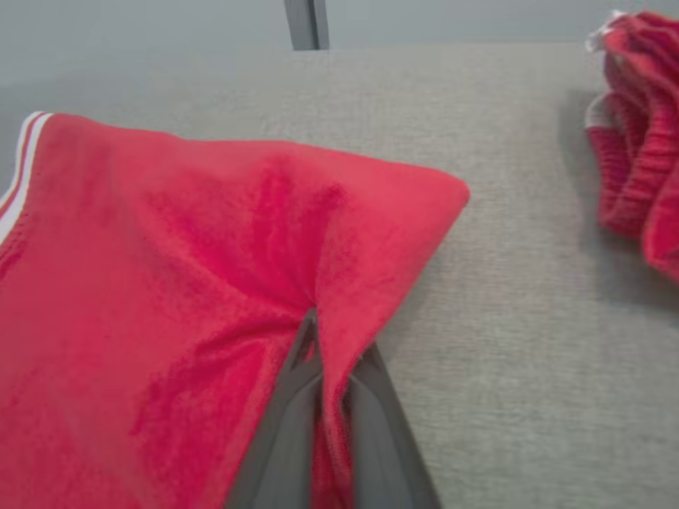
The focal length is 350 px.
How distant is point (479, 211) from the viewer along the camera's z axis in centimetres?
16.0

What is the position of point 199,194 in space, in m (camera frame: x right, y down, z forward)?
(-0.053, -0.022, 0.130)

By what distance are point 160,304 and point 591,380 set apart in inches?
6.00

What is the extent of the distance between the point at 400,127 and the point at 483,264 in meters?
0.106

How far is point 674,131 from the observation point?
113mm

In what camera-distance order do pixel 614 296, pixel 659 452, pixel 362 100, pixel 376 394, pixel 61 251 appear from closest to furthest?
pixel 376 394 → pixel 659 452 → pixel 614 296 → pixel 61 251 → pixel 362 100

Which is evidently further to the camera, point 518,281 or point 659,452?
point 518,281

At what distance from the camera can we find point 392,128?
0.211 meters

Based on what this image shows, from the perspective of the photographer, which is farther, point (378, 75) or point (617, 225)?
point (378, 75)

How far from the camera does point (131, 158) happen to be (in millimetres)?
159

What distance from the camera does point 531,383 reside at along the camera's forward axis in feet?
0.364

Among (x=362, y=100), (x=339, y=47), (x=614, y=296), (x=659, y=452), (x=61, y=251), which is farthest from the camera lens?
(x=339, y=47)

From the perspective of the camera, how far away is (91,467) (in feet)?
0.317

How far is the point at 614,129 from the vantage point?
179mm

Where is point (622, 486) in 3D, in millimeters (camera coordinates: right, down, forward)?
(80, 65, 92)

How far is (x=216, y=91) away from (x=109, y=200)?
0.148 m

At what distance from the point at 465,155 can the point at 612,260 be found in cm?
8.4

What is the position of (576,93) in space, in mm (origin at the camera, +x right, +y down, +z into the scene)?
(143, -98, 220)

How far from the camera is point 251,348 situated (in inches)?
4.56

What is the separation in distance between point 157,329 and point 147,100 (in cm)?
22.1

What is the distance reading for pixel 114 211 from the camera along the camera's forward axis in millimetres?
153

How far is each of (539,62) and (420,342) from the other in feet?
0.783
